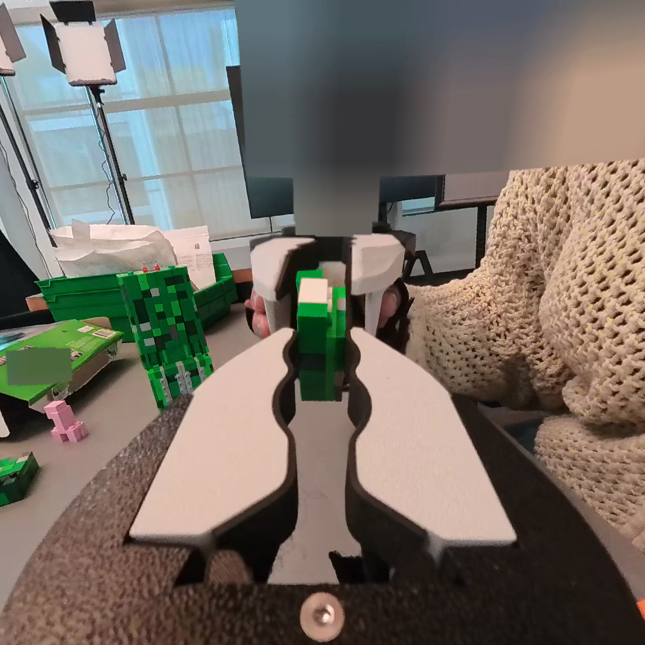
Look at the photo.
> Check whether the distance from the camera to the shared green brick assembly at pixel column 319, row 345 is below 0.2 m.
yes
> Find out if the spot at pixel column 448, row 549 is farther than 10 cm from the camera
no
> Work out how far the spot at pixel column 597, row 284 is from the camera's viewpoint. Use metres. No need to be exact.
0.21 m
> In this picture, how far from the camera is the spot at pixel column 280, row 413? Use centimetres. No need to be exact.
9 cm
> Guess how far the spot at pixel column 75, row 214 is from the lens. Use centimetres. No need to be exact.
406 cm
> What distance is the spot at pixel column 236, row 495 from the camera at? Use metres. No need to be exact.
0.07 m
